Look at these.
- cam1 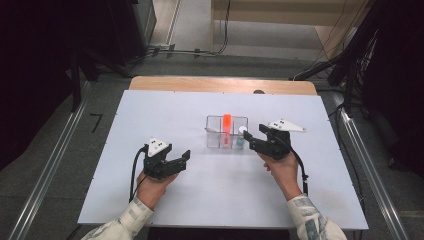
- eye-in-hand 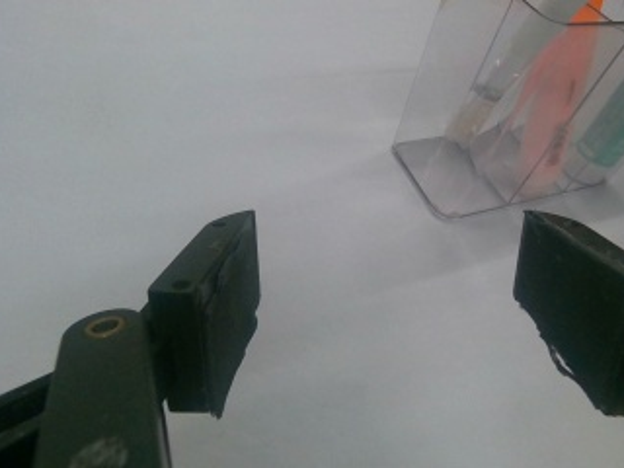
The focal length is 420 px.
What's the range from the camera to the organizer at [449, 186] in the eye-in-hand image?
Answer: approx. 19.7 centimetres
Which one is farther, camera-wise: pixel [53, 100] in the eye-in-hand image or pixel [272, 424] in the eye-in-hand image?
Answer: pixel [53, 100] in the eye-in-hand image
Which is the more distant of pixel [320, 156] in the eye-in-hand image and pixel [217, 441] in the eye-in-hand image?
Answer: pixel [320, 156] in the eye-in-hand image
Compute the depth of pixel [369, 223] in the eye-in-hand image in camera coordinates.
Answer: approx. 20.1 centimetres
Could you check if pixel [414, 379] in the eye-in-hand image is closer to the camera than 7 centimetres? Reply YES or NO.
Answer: NO
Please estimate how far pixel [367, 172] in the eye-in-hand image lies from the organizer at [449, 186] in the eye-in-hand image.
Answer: approx. 4.5 centimetres
